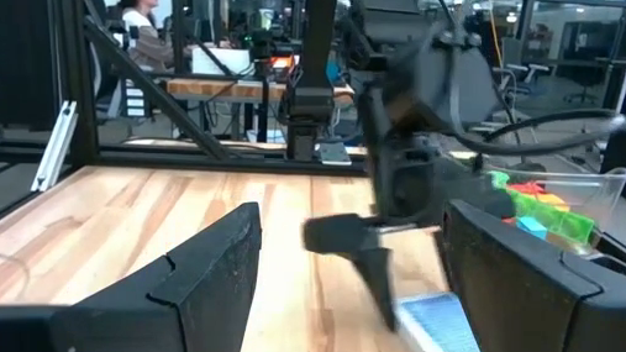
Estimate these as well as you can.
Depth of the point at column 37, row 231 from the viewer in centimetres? 46.6cm
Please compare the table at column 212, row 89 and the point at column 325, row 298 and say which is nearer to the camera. the point at column 325, row 298
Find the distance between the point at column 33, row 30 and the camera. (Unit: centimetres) 337.5cm
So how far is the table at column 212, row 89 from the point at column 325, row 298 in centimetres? 141.1cm
